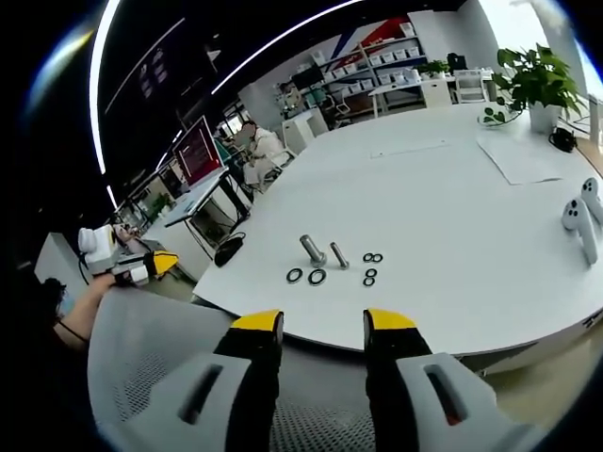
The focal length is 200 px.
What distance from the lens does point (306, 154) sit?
99.8 centimetres

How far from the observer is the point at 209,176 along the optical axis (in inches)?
30.78

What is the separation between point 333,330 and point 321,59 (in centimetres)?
596.9

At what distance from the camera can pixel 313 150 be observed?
1023 millimetres

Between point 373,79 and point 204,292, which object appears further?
point 373,79

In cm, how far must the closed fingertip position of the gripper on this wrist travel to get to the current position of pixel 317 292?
21.3

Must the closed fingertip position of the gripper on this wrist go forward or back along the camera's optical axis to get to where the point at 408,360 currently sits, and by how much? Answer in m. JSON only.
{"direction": "back", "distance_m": 0.074}

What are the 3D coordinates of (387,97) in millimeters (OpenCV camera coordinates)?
(1775, -3090, 3877)

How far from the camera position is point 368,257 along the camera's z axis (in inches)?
13.32

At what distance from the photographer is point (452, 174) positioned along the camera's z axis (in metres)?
0.387

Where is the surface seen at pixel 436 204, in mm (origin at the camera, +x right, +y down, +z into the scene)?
(248, -40, 349)

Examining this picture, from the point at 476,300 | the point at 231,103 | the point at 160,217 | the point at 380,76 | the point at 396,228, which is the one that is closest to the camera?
the point at 476,300

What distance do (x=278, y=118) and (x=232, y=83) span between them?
192.3cm

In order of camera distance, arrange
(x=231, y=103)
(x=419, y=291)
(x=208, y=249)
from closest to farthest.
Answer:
(x=419, y=291), (x=208, y=249), (x=231, y=103)

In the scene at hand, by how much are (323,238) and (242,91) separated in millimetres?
6054

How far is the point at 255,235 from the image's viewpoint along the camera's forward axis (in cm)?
58.8

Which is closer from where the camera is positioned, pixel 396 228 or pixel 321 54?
pixel 396 228

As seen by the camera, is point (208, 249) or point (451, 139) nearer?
point (451, 139)

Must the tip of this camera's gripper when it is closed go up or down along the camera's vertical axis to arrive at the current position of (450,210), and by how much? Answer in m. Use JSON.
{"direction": "up", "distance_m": 0.083}

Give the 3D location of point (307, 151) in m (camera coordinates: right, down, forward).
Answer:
(-0.039, -0.412, 1.063)

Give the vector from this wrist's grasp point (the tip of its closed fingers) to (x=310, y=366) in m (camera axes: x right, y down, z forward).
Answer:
(-0.017, 0.150, 0.106)

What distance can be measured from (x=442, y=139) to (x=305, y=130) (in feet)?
11.263

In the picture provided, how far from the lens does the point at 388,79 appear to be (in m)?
3.598

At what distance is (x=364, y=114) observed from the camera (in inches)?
169.14

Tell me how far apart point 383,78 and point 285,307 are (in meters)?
5.232

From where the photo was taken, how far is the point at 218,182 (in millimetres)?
684

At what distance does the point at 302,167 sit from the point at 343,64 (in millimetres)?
5000
